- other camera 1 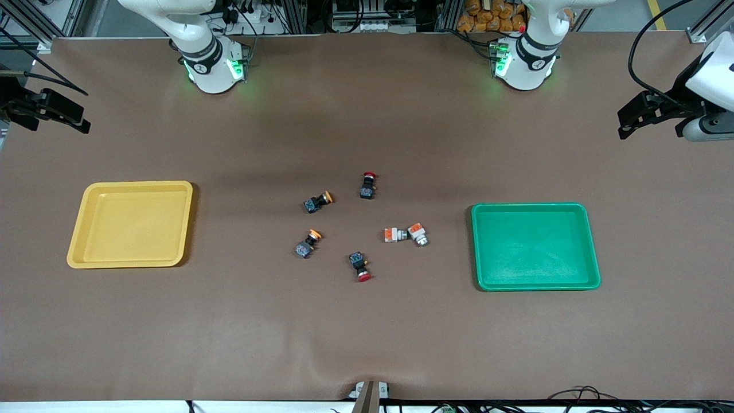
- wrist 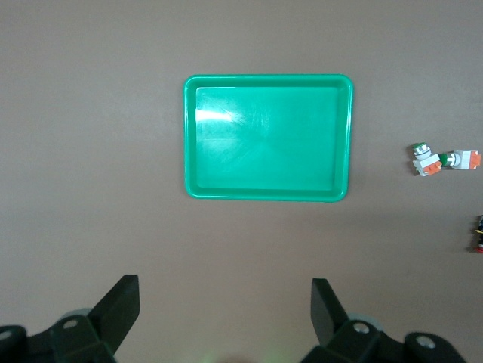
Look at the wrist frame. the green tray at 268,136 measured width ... 0.34 m
